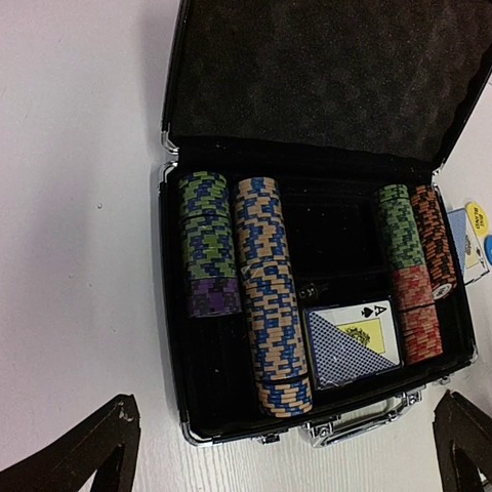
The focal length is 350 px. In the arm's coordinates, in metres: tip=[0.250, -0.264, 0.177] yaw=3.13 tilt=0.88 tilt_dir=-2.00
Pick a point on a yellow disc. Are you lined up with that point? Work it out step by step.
Yellow disc: pixel (477, 214)
Where the gripper would land if lowered vertically: (192, 383)
Error right in the picture ≈ 0.370 m
Error up in the picture ≈ 0.202 m
Picture right, in the arm's axes = (cos(yaw), sin(yaw)) = (cos(3.13), sin(3.13)) = (-1.000, 0.012)
Picture up, in the arm's axes = (-sin(yaw), cos(yaw)) = (-0.012, -1.000)
Move = error right · picture right + error up · picture up = 0.370 · (-1.000, 0.012) + 0.202 · (-0.012, -1.000) = (-0.372, -0.198) m
Target = tip + move = (0.250, -0.264) + (-0.372, -0.198) = (-0.122, -0.462) m
Distance to move = √((-0.372)² + (-0.198)²) = 0.421 m
Lined up (within 0.02 m)? 0.421 ≥ 0.02, so no
